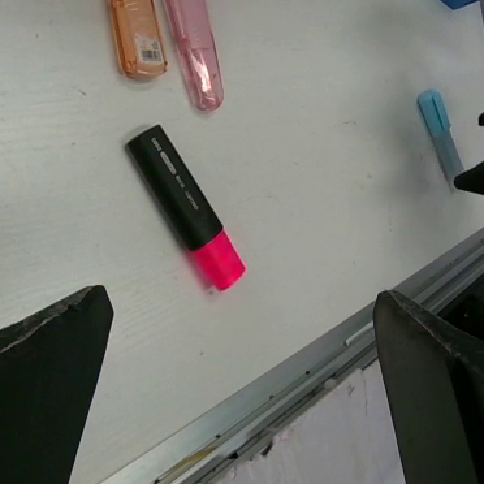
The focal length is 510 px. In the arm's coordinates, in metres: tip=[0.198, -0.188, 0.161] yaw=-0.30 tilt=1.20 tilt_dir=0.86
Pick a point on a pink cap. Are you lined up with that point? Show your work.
Pink cap: at (217, 258)
Where the gripper would land if lowered vertically: (39, 305)
Gap right in the picture ≈ 0.099 m
Gap up in the picture ≈ 0.029 m
Picture right, in the arm's axes = (cos(yaw), sin(yaw)) = (cos(-0.30), sin(-0.30)) = (0.955, -0.296)
Picture up, in the arm's axes = (-sin(yaw), cos(yaw)) = (0.296, 0.955)
Move = gap right × picture right + gap up × picture up = 0.099 × (0.955, -0.296) + 0.029 × (0.296, 0.955) = (0.103, -0.002) m
Goal = tip + move = (0.198, -0.188) + (0.103, -0.002) = (0.301, -0.190) m
Length of the move = √(0.103² + (-0.002)²) = 0.103 m
Lined up (within 0.02 m)? 0.103 ≥ 0.02, so no
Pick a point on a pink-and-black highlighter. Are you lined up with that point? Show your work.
Pink-and-black highlighter: at (182, 202)
Where the gripper would land if lowered vertically: (39, 305)
Gap right in the picture ≈ 0.072 m
Gap up in the picture ≈ 0.060 m
Picture right, in the arm's axes = (cos(yaw), sin(yaw)) = (cos(-0.30), sin(-0.30)) = (0.955, -0.296)
Picture up, in the arm's axes = (-sin(yaw), cos(yaw)) = (0.296, 0.955)
Move = gap right × picture right + gap up × picture up = 0.072 × (0.955, -0.296) + 0.060 × (0.296, 0.955) = (0.087, 0.036) m
Goal = tip + move = (0.198, -0.188) + (0.087, 0.036) = (0.285, -0.152) m
Length of the move = √(0.087² + 0.036²) = 0.094 m
Lined up (within 0.02 m)? 0.094 ≥ 0.02, so no
